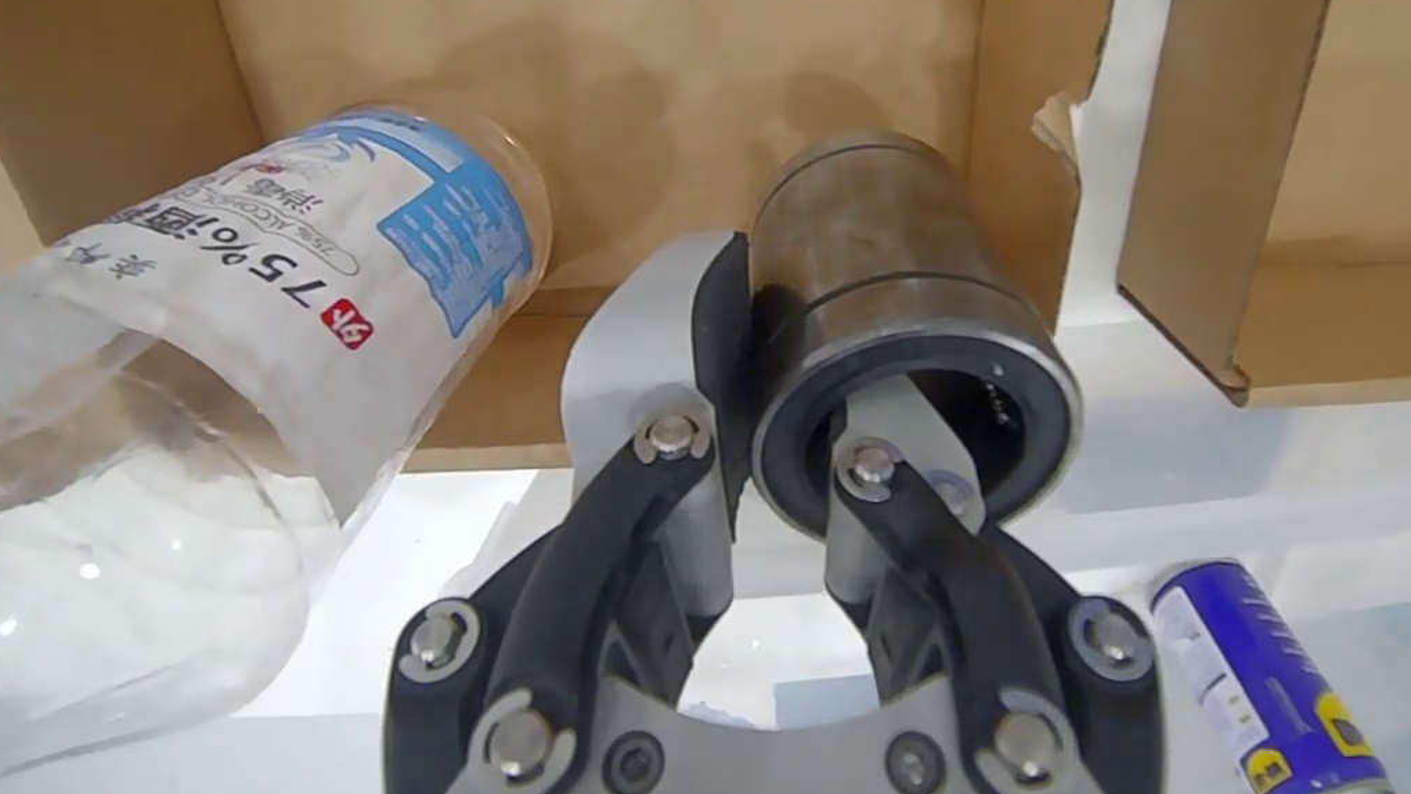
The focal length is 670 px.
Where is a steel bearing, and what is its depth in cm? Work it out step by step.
Location: (886, 255)
Endpoints: (747, 345), (1042, 321)
Apparent span = √((1042 - 747)² + (345 - 321)²) = 296 px
True span ≈ 5.3 cm
Depth = focal length × true span / apparent span = 670 × 5.3 / 296 = 12.0 cm
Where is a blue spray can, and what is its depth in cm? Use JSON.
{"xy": [1260, 710], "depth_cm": 22.1}
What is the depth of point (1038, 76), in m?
0.141
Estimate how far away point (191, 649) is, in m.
0.078
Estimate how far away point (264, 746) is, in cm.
34.9
